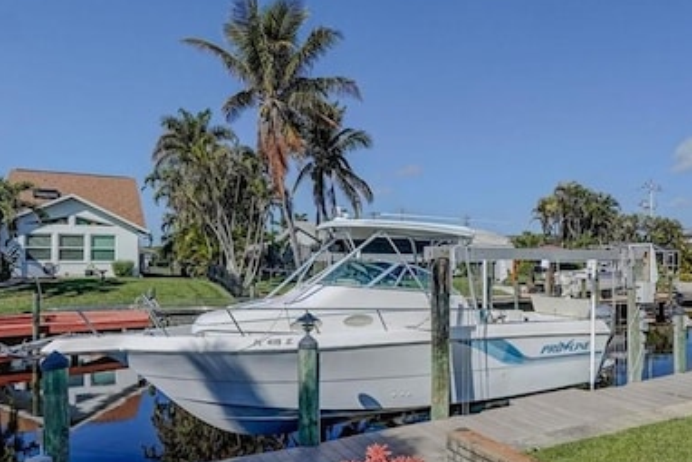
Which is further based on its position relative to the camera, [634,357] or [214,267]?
[214,267]

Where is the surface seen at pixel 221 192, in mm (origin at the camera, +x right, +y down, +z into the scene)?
(-6106, -1910, 32154)

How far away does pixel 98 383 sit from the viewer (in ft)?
48.7

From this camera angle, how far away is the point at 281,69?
856 inches

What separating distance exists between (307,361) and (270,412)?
255 centimetres

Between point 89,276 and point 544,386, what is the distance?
88.9ft

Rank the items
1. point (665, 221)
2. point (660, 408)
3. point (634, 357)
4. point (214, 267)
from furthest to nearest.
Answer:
point (665, 221) > point (214, 267) > point (634, 357) > point (660, 408)

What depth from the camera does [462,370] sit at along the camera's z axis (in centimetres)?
1005

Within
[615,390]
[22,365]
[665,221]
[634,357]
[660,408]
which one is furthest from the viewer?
[665,221]

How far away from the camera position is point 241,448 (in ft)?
32.2

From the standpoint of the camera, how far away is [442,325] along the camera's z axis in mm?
8445

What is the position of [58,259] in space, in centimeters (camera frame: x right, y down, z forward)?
(-1394, 144, 3243)

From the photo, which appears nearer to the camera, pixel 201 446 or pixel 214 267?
pixel 201 446

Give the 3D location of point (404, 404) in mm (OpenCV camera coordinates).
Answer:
(955, 2750, 9683)

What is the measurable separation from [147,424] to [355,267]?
15.2ft

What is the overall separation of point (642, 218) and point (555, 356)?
45062mm

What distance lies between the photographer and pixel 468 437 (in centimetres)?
521

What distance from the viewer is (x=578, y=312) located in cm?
1441

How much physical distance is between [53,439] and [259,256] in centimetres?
2585

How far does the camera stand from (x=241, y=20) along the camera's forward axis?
22549mm

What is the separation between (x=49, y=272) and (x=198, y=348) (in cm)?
2493

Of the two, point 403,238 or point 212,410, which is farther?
point 403,238

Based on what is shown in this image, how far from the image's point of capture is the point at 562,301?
14.6 metres
